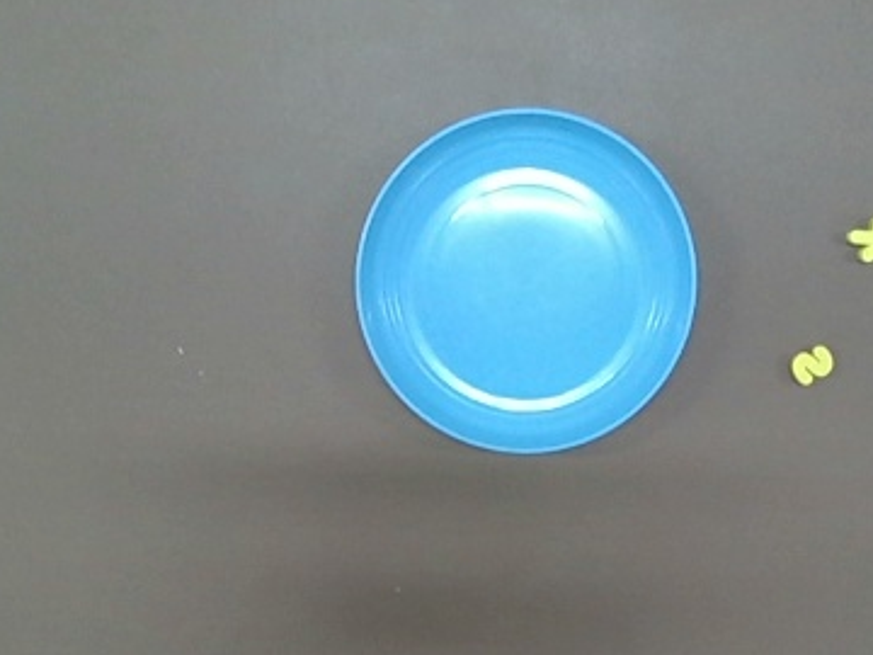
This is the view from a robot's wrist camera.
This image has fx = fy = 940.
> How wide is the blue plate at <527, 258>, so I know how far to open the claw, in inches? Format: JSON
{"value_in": 7.7}
